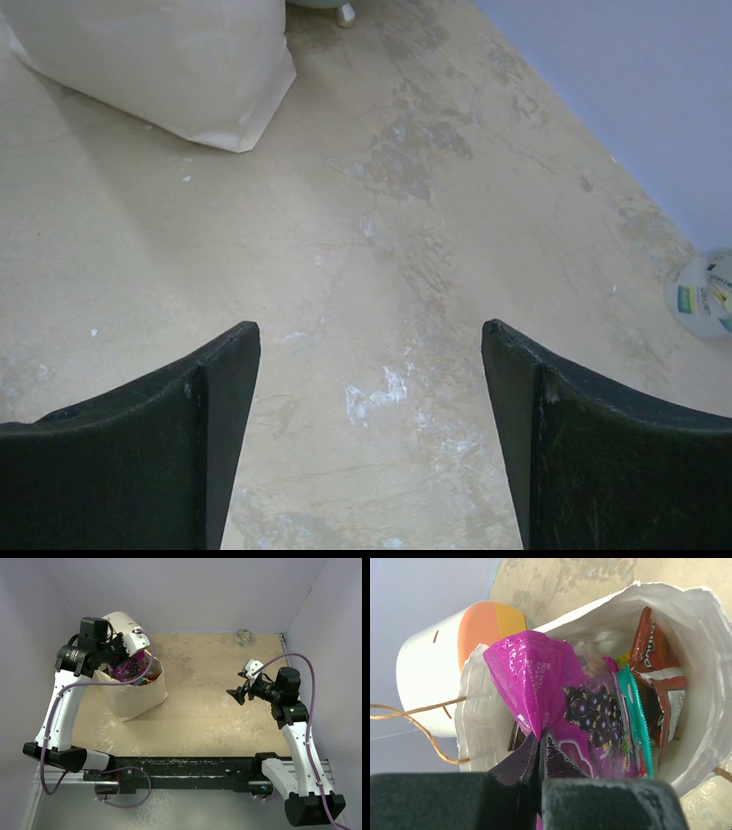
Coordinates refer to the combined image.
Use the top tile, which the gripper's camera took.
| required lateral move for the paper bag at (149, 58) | Left. |
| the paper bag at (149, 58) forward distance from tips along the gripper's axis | 26 centimetres. |
